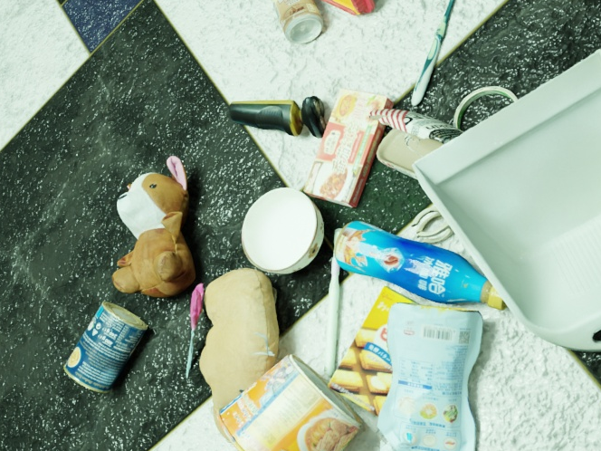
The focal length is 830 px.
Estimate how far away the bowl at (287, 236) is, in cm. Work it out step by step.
Opposite edges: (283, 187), (283, 274)
Actual size across the view ≈ 11.5 cm
Size in pixels = 274 - 187 = 87 px
Depth = focal length * actual size / size in pixels = 830 * 11.5 / 87 = 109.7 cm
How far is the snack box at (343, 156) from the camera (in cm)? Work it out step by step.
Opposite edges: (367, 92), (328, 201)
Actual size across the view ≈ 15.4 cm
Size in pixels = sqrt((367 - 328)^2 + (201 - 92)^2) = 116 px
Depth = focal length * actual size / size in pixels = 830 * 15.4 / 116 = 110.2 cm
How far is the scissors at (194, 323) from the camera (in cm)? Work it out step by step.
Opposite edges: (198, 283), (188, 376)
Actual size across the view ≈ 12.7 cm
Size in pixels = sqrt((198 - 188)^2 + (376 - 283)^2) = 94 px
Depth = focal length * actual size / size in pixels = 830 * 12.7 / 94 = 112.1 cm
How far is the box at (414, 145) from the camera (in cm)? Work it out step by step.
Opposite edges: (373, 111), (446, 142)
Actual size across the view ≈ 9.7 cm
Size in pixels = sqrt((446 - 373)^2 + (142 - 111)^2) = 79 px
Depth = focal length * actual size / size in pixels = 830 * 9.7 / 79 = 101.9 cm
